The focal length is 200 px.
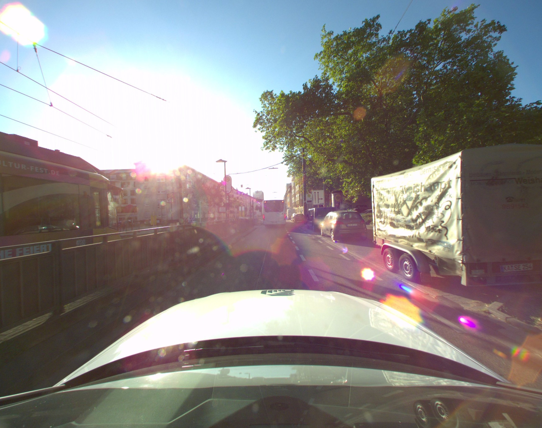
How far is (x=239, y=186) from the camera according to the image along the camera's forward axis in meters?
27.9

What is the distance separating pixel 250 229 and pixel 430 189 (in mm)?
16736

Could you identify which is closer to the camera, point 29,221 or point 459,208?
point 459,208

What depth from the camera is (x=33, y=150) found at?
4.87 m

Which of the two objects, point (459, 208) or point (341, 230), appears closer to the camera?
point (459, 208)

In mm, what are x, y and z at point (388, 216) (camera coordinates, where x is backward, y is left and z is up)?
(-5302, -2971, -105)

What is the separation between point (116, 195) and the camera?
703cm

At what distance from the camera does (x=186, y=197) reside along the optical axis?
174 ft

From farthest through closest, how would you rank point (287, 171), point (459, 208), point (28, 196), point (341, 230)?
point (287, 171), point (341, 230), point (28, 196), point (459, 208)

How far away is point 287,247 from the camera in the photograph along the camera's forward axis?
9.37 metres

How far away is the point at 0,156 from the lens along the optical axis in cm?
409

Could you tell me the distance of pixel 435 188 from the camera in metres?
3.73

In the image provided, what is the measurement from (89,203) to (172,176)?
46.0 m

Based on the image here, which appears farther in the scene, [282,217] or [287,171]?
[287,171]

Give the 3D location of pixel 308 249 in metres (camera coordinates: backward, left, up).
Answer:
(-8.59, -1.44, -1.54)

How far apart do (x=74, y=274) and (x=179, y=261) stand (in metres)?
2.76

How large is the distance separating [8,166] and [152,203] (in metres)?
49.0

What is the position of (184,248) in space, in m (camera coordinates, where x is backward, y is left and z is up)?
(-6.22, 2.77, -1.07)

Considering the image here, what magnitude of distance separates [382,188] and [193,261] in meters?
5.93

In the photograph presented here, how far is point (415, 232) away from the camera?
14.1 ft

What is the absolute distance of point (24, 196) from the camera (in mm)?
4445

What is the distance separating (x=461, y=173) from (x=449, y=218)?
763 millimetres

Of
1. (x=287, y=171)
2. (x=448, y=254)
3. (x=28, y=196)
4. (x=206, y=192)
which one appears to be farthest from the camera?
(x=287, y=171)
